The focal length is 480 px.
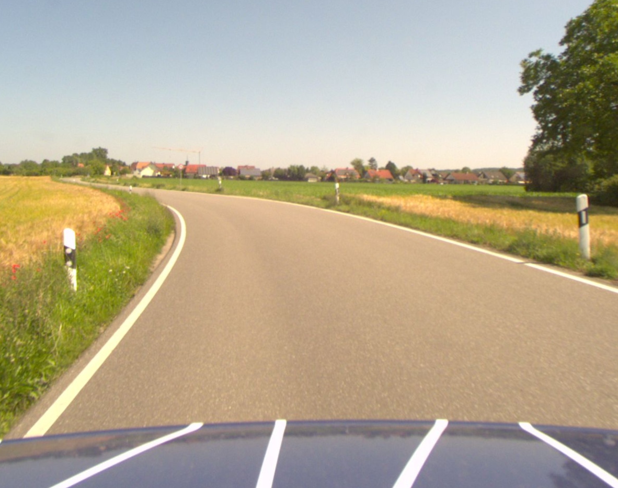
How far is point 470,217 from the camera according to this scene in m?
20.4

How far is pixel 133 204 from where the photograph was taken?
26884 mm

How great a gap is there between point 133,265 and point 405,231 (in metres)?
7.24

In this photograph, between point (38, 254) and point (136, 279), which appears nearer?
point (136, 279)

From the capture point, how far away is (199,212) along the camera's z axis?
70.4 feet

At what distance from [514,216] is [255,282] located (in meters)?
18.3

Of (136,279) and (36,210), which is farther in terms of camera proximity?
(36,210)

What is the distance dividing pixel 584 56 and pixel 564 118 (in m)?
4.03

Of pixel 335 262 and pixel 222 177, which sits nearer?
pixel 335 262

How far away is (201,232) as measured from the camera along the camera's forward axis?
14.0 metres

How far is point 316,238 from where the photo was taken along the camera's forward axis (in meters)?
11.9

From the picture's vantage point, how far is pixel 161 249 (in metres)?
10.9

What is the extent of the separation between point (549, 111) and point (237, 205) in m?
26.3

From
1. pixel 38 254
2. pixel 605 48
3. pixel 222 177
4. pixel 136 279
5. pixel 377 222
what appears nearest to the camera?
pixel 136 279

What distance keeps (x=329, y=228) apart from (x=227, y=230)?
3.03m

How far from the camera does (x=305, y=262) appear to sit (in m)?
8.93

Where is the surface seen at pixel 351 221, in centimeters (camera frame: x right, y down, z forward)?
(128, -76, 1549)

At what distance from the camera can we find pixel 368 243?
1092 cm

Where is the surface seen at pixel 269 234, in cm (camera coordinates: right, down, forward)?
(-115, -30, 1307)

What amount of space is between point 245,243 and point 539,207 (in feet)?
77.0

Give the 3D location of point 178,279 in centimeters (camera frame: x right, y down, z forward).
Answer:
(-219, 57, 784)

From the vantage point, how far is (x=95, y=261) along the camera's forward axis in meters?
8.70

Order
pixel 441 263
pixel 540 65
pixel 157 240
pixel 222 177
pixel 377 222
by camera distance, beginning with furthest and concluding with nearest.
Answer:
pixel 222 177
pixel 540 65
pixel 377 222
pixel 157 240
pixel 441 263
